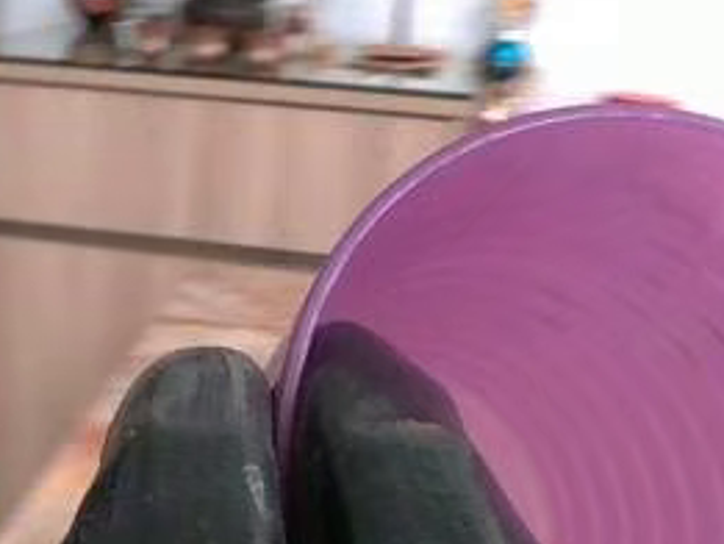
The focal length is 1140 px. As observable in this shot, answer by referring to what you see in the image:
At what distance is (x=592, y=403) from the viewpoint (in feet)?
0.479

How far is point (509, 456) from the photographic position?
15.0 cm

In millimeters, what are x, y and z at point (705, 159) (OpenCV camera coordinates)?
(34, -11, 119)

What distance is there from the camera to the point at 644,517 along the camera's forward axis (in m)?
0.144

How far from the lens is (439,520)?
0.067 metres

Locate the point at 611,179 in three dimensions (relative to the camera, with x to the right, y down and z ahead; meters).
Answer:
(0.025, -0.009, 0.123)

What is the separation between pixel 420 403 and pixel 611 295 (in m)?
0.061

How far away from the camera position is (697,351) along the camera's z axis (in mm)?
139

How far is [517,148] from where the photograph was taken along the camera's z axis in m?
0.115

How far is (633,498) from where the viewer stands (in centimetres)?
14.5

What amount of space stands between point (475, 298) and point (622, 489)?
0.102ft

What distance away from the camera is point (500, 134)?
112 mm

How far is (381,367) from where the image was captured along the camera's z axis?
3.48 inches

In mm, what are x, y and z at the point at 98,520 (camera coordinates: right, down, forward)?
(-16, 15, 66)

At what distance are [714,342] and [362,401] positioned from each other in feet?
0.225

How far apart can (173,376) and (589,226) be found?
63 millimetres

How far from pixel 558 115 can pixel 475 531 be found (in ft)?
0.186
